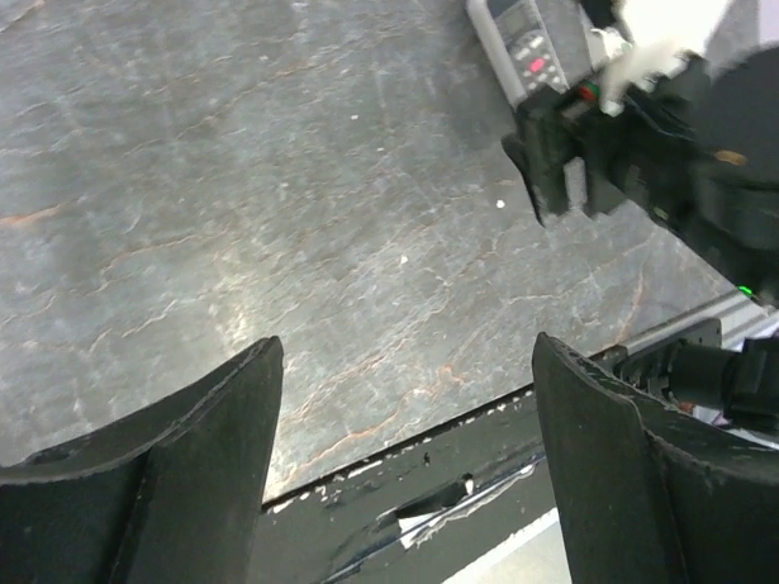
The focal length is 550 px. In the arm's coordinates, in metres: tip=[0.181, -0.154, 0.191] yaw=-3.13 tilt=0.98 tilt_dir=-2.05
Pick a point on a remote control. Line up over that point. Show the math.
Remote control: at (503, 10)
Going straight down, the gripper lands at: (218, 302)
Gap right in the picture ≈ 0.201 m
Gap up in the picture ≈ 0.203 m
Picture right, in the arm's axes = (cos(yaw), sin(yaw)) = (cos(-3.13), sin(-3.13)) = (-1.000, -0.012)
Picture up, in the arm's axes = (-sin(yaw), cos(yaw)) = (0.012, -1.000)
Move = gap right × picture right + gap up × picture up = 0.201 × (-1.000, -0.012) + 0.203 × (0.012, -1.000) = (-0.199, -0.205) m
Goal = tip + move = (0.181, -0.154) + (-0.199, -0.205) = (-0.018, -0.359) m
Length of the move = √((-0.199)² + (-0.205)²) = 0.286 m
Lined up before the move (within 0.02 m)? 0.286 ≥ 0.02, so no
